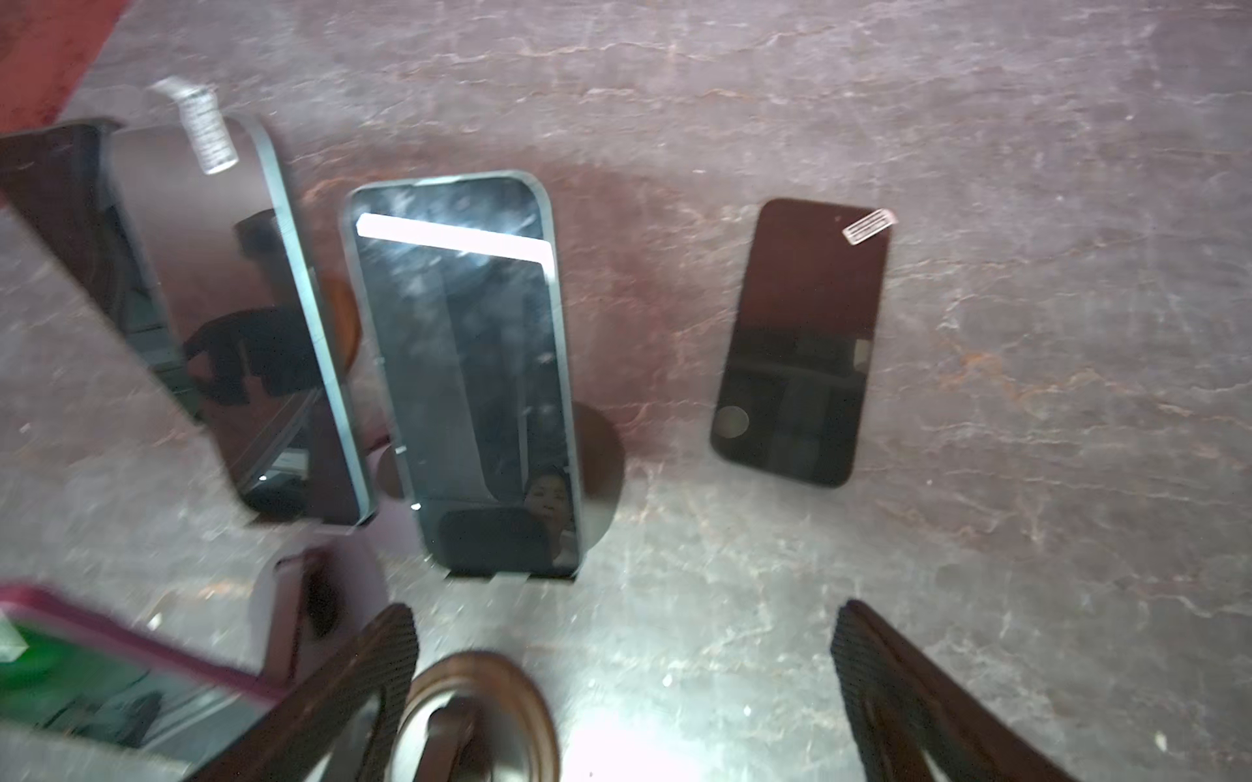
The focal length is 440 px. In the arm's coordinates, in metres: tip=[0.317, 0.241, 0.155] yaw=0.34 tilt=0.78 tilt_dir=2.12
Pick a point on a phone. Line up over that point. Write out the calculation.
Phone: at (802, 337)
Where the gripper would land: (669, 567)
Error right in the image ≈ 0.076 m
Error up in the image ≈ 0.110 m
Image right, in the arm's axes = (cos(yaw), sin(yaw)) = (cos(0.34), sin(0.34)) = (0.943, 0.333)
Image up, in the arm's axes = (-sin(yaw), cos(yaw)) = (-0.333, 0.943)
Move = error right · image right + error up · image up = 0.076 · (0.943, 0.333) + 0.110 · (-0.333, 0.943) = (0.035, 0.129) m
Goal = tip + move = (0.317, 0.241) + (0.035, 0.129) = (0.352, 0.370) m
Length of the move = √(0.035² + 0.129²) = 0.134 m
Lined up before moving (within 0.02 m)? 0.134 ≥ 0.02, so no
